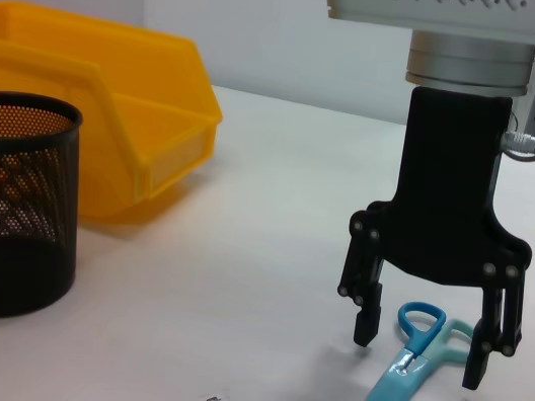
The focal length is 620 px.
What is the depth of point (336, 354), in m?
0.357
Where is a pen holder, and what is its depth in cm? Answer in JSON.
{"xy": [15, 220], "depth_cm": 32.7}
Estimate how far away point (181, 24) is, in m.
0.885
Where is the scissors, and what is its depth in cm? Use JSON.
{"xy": [417, 361], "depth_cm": 35.6}
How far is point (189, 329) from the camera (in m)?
0.358
